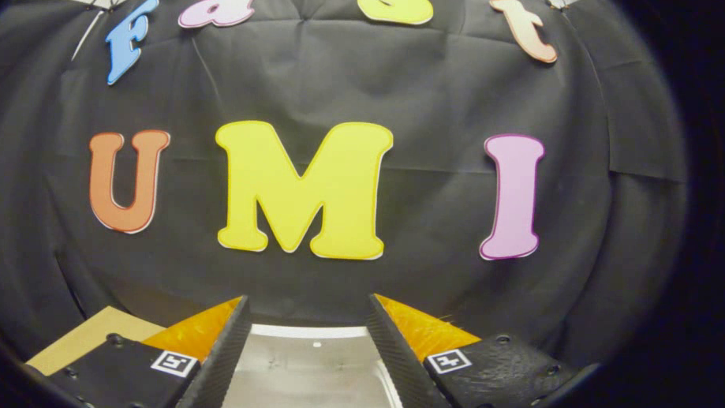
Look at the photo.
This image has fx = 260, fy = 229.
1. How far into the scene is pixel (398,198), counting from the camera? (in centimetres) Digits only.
49.4
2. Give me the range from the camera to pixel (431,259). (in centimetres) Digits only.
51.0
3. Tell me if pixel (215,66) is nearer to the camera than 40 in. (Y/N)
Y.
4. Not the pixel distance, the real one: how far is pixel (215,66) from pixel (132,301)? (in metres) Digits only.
0.791
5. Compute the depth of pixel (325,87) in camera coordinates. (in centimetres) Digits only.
45.6
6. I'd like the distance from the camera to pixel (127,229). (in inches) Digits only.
16.9
